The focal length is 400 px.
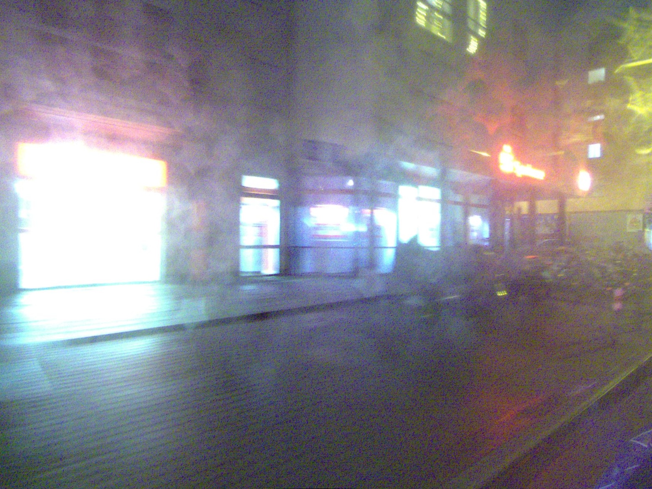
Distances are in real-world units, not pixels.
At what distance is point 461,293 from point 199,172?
7076 mm

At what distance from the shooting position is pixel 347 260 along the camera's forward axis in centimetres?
1304

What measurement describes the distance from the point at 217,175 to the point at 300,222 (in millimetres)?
2756

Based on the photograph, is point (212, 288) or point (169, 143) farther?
point (169, 143)

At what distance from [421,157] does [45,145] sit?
28.8ft

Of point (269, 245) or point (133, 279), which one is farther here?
point (269, 245)

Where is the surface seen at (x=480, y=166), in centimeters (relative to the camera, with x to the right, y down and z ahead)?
(493, -240, 1301)

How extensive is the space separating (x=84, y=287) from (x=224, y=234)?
11.5 ft

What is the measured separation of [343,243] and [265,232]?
97.8 inches

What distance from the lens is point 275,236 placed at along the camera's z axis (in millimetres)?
12246

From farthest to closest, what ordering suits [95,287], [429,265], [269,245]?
[269,245]
[95,287]
[429,265]

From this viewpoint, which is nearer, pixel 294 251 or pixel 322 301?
pixel 322 301

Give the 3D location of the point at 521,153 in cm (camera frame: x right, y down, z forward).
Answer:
(715, -320, 1488)

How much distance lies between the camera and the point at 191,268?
10.4 metres

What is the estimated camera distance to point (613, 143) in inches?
1184

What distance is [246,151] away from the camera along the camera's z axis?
1135cm

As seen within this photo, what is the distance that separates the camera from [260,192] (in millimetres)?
11700

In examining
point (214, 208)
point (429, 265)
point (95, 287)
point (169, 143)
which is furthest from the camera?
point (214, 208)

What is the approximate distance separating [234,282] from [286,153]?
14.0 ft

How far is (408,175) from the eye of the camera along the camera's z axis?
13.4 metres

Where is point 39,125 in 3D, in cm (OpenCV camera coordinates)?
(-589, -235, 817)

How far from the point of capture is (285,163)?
12.2 metres

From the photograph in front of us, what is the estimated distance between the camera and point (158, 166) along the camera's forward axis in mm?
9776
